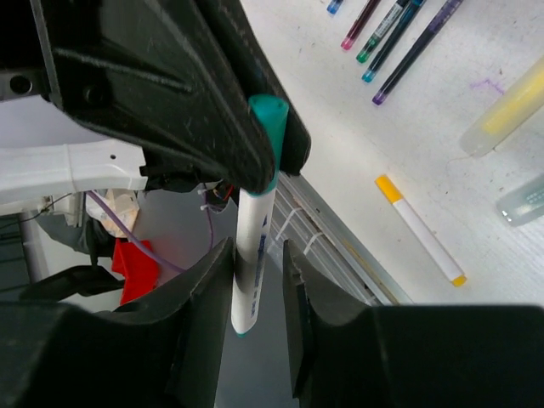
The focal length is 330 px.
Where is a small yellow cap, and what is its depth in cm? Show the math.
Location: (384, 183)
Edge pixels: (379, 176), (397, 200)
Size in pixels = sqrt((397 - 379)**2 + (200 - 176)**2) = 30 px
Real size ~ 2.9 cm
Distance from the camera = focal length * real size / size in pixels = 330 * 2.9 / 30 = 31.9 cm
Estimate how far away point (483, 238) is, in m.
0.276
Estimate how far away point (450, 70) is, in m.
0.279
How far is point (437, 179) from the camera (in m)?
0.299
